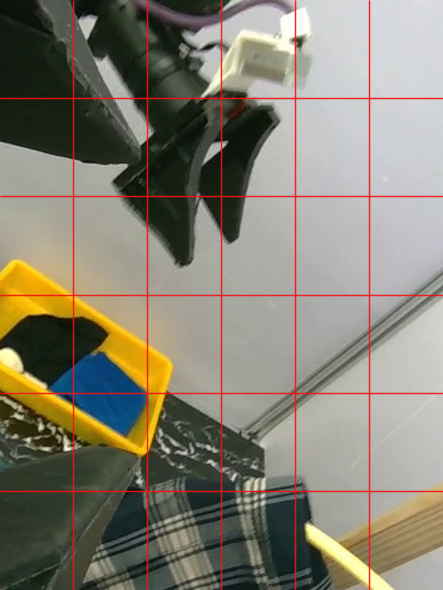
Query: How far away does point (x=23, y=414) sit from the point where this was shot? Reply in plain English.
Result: I'd say 30.7in.
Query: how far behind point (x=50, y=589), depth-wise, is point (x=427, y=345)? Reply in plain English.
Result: Around 31.3in deeper.
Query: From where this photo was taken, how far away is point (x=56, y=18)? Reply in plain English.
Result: It's about 3.3in away.
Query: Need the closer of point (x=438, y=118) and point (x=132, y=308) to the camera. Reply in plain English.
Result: Point (x=438, y=118), by the look of it.
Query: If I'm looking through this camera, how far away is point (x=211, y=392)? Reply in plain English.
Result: Estimated at 43.9in.
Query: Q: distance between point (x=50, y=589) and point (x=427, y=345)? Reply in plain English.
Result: Looks like 34.7in.
